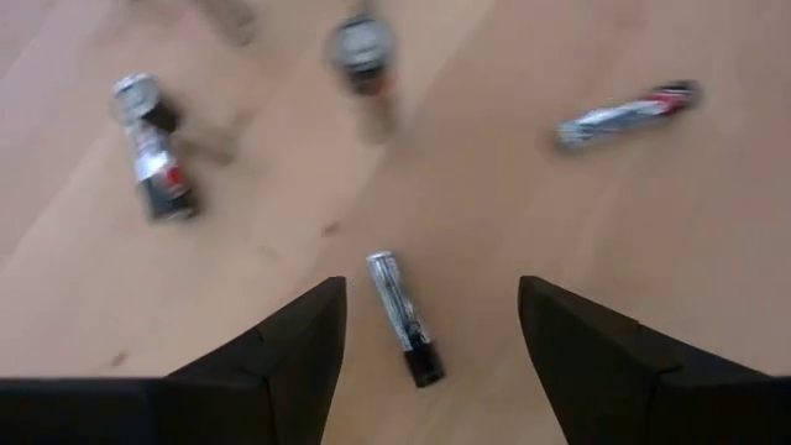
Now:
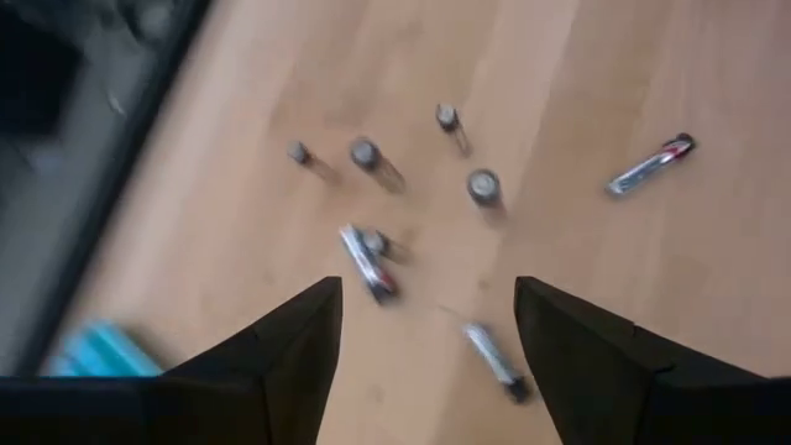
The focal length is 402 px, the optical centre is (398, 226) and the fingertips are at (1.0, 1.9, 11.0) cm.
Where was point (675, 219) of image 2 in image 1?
[631, 200]
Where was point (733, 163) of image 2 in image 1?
[731, 144]
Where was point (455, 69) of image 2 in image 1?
out of view
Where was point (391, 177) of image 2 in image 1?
[228, 8]
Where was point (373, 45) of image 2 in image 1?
out of view
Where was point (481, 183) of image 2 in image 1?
[365, 40]
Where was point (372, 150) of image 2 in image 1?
out of view
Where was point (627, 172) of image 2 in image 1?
[593, 113]
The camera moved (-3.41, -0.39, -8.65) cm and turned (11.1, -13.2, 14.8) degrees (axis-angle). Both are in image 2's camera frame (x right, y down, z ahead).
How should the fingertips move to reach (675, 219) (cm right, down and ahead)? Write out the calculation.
Same point in image 1: (631, 200)
Lens distortion: small
Without the rotation = (631, 200) rotated by (-11.1, 13.2, -14.8) degrees = (765, 197)
Shift in x = 765 - 675 = 90 px
Pixels from centre = 765 - 398 = 367 px
Depth = (focal length × move right - pixels from centre × move ahead) / shift = (402 × (-3.41) - 367 × (-8.65)) / 90 = (-1370.82 - (-3174.55)) / 90 = 1803.73 / 90 = 20.0 cm
Right of the camera = (x - centre x) × depth / focal length = (675 - 398) × 20.0 / 402 = 13.8 cm
Down from the camera = (y - centre y) × depth / focal length = (219 - 226) × 20.0 / 402 = -0.3 cm
From the fingertips = (right, down, depth) - fingertips = (13.8, -0.3, 20.0) - (1.0, 1.9, 11.0) = (12.8, -2.2, 9.0) cm
If I closed now, would that point be between the fingertips? no
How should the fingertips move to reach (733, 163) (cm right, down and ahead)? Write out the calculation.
Same point in image 1: (731, 144)
Lens distortion: small
Without the rotation = (731, 144) rotated by (-11.1, 13.2, -14.8) degrees = (871, 100)
Shift in x = 871 - 733 = 138 px
Pixels from centre = 871 - 398 = 473 px
Depth = (focal length × move right - pixels from centre × move ahead) / shift = (402 × (-3.41) - 473 × (-8.65)) / 138 = (-1370.82 - (-4091.45)) / 138 = 2720.63 / 138 = 19.7 cm
Right of the camera ≈ 16.7 cm
Down from the camera ≈ -3.1 cm
From the fingertips = (right, down, depth) - fingertips = (16.7, -3.1, 19.7) - (1.0, 1.9, 11.0) = (15.7, -5.0, 8.7) cm
If I closed now, would that point be between the fingertips? no
